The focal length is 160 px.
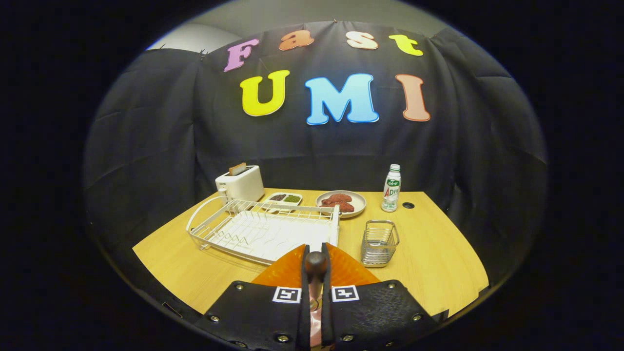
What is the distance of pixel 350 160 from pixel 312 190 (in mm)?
259

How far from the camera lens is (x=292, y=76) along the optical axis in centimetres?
64.6

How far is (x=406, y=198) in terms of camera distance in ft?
2.216

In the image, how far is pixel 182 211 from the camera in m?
0.734

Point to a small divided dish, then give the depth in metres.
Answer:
[282,198], 0.695 metres

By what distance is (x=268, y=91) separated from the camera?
687 mm

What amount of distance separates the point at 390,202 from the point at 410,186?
293 millimetres

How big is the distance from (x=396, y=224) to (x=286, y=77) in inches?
35.97

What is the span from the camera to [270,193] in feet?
2.584

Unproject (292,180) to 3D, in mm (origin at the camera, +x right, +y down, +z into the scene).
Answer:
(-126, -11, 836)

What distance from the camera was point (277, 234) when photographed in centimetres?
44.8

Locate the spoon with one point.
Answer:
[316, 263]

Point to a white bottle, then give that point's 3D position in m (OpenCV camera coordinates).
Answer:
(391, 188), at (0.268, 0.027, 0.527)

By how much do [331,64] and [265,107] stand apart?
0.438 meters

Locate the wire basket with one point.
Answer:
(379, 242)

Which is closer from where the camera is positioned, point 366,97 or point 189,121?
point 366,97

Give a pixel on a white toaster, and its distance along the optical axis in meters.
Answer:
(240,184), 0.557 meters

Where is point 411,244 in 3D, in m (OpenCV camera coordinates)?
(0.266, 0.204, 0.359)

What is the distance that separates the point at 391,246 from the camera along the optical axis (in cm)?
27.0

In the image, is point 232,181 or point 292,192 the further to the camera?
point 292,192

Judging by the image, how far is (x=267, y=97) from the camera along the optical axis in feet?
2.293

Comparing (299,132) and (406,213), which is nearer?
(406,213)

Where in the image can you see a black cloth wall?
(146, 146)
